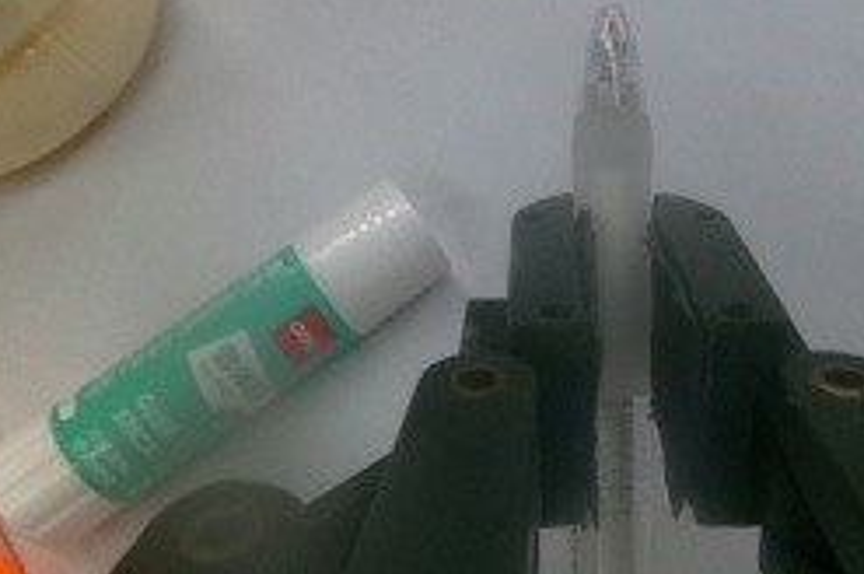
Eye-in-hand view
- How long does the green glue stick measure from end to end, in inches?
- About 3.8 inches.
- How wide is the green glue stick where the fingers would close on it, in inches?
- About 0.9 inches.
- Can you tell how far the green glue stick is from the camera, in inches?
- About 6.1 inches.
